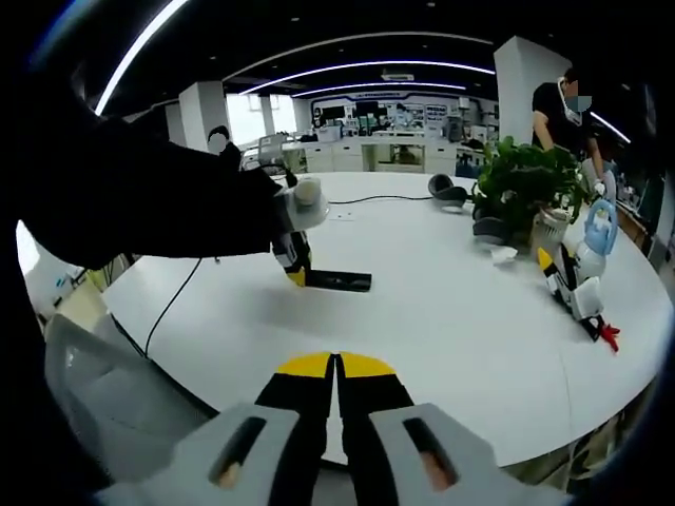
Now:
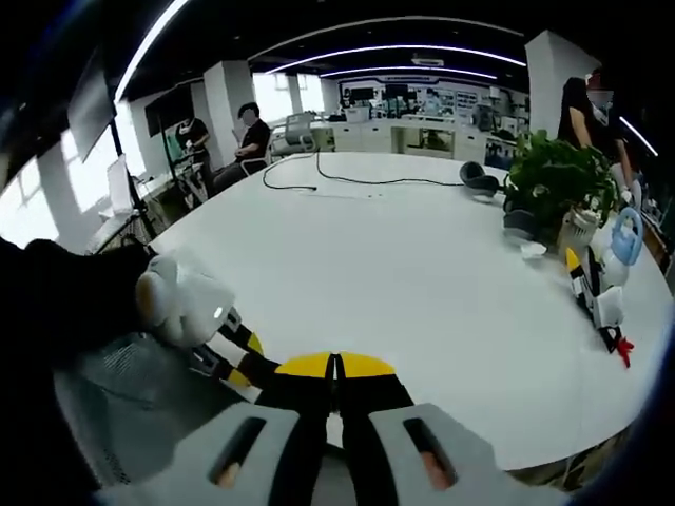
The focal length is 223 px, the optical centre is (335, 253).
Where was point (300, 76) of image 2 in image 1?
[272, 97]
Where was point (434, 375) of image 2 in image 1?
[413, 383]
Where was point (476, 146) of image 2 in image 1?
[446, 157]
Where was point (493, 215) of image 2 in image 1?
[463, 224]
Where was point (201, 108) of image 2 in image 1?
[176, 130]
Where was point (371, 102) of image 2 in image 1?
[342, 121]
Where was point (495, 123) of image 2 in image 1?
[464, 133]
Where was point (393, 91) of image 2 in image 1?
[364, 108]
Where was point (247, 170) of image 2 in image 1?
hidden
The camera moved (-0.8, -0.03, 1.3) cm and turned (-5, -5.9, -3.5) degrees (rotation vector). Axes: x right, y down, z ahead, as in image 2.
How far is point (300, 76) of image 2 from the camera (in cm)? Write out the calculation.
Match in image 1: (272, 97)
Lens distortion: too large to triangulate
Depth: about 442.1 cm
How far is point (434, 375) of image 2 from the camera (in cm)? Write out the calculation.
Match in image 1: (413, 383)
Lens distortion: too large to triangulate
Depth: about 22.4 cm
